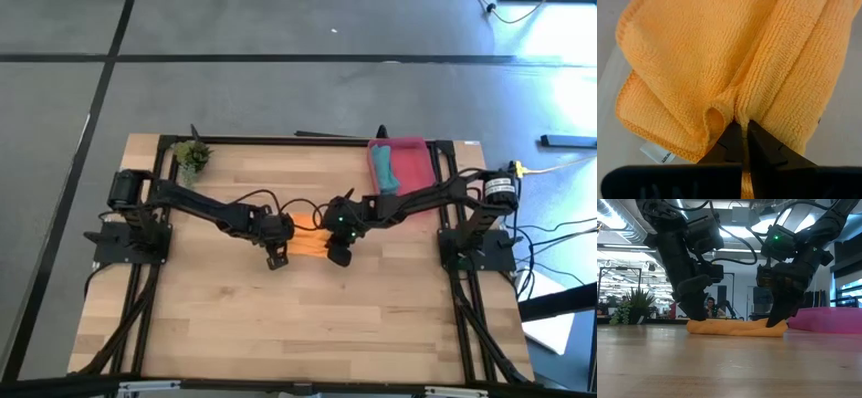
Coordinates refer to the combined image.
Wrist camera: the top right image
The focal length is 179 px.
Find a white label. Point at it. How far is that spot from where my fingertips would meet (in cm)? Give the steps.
Where the fingertips would meet: at (743, 132), depth ≈ 11.0 cm
White label: at (654, 156), depth ≈ 10.9 cm
Ahead = object depth − fingertip depth = 10.9 − 11.0 = -0.1 cm
Right of the fingertips ≈ -5.5 cm
Down from the fingertips ≈ 1.5 cm
Total distance = √(ahead² + right² + down²) = √((-0.1)² + (-5.5)² + 1.5²) = 5.7 cm
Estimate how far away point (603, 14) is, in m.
0.112
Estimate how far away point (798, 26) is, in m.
0.097
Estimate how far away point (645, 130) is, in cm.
10.5
